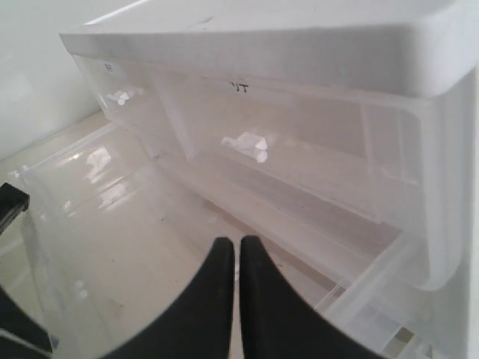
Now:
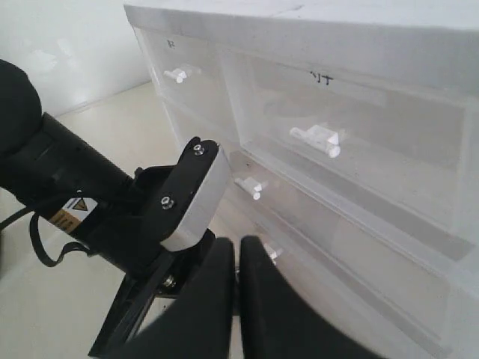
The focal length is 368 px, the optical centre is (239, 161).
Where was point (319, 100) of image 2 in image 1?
[243, 108]
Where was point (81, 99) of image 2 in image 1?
[42, 131]
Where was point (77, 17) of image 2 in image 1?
[29, 50]
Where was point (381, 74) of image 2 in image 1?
[282, 77]
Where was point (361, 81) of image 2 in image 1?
[270, 86]
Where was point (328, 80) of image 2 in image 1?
[245, 87]
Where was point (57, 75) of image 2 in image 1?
[14, 110]
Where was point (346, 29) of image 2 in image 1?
[244, 37]
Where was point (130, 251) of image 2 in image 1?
moved
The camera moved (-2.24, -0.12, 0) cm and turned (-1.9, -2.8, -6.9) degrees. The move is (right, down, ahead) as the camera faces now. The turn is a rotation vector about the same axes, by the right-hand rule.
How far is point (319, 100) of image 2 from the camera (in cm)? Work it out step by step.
In image 1: (243, 108)
Lens distortion: small
Corrected for the turn = (243, 108) rotated by (1.9, 2.8, 6.9) degrees = (268, 97)
Disparity in x = 268 − 319 = -51 px
Pixels from centre = 268 − 239 = 29 px
Depth = (focal length × move right − pixels from centre × move ahead) ÷ disparity = (368 × (-2.24) − 29 × 0) ÷ (-51) = (-824.32 − 0) ÷ (-51) = -824.32 ÷ (-51) = 16.2 cm
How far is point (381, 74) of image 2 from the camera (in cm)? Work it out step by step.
In image 1: (282, 77)
Lens distortion: small
Corrected for the turn = (282, 77) rotated by (1.9, 2.8, 6.9) degrees = (311, 70)
Disparity in x = 311 − 381 = -70 px
Pixels from centre = 311 − 239 = 72 px
Depth = (focal length × move right − pixels from centre × move ahead) ÷ disparity = (368 × (-2.24) − 72 × 0) ÷ (-70) = (-824.32 − 0) ÷ (-70) = -824.32 ÷ (-70) = 11.8 cm
